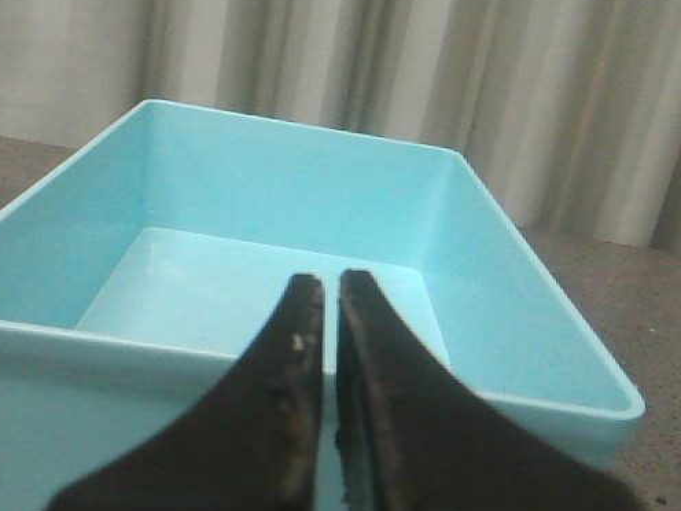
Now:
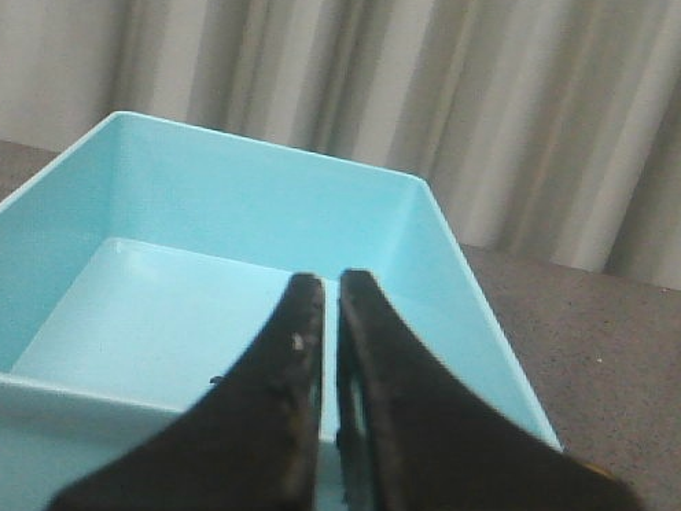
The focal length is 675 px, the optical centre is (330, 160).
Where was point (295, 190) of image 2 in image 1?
[329, 170]
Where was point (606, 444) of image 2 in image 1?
[667, 411]
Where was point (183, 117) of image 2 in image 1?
[212, 106]
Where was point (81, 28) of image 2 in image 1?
[107, 26]
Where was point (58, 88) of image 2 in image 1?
[87, 88]
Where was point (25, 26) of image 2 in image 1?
[51, 28]
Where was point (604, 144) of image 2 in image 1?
[642, 114]
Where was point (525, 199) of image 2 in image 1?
[562, 176]
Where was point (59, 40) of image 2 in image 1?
[86, 39]
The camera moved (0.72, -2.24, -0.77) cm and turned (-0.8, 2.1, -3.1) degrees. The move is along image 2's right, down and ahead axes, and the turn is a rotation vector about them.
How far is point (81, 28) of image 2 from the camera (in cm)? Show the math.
Match in image 1: (107, 26)
Lens distortion: small
Without the rotation = (107, 26) rotated by (0.8, -2.1, 3.1) degrees = (86, 2)
Disparity in y = 2 - 28 = -26 px
Pixels from centre = 2 - 160 = -158 px
Depth = (focal length * move down - pixels from centre * move ahead) / disparity = (675 * (-2.24) - (-158) * (-0.77)) / (-26) = (-1512 - 121.66) / (-26) = -1633.66 / (-26) = 62.8 cm
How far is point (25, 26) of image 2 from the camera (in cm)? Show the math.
Match in image 1: (51, 28)
Lens distortion: small
Without the rotation = (51, 28) rotated by (0.8, -2.1, 3.1) degrees = (29, 0)
Disparity in y = 0 - 26 = -26 px
Pixels from centre = 0 - 160 = -160 px
Depth = (focal length * move down - pixels from centre * move ahead) / disparity = (675 * (-2.24) - (-160) * (-0.77)) / (-26) = (-1512 - 123.2) / (-26) = -1635.2 / (-26) = 62.9 cm
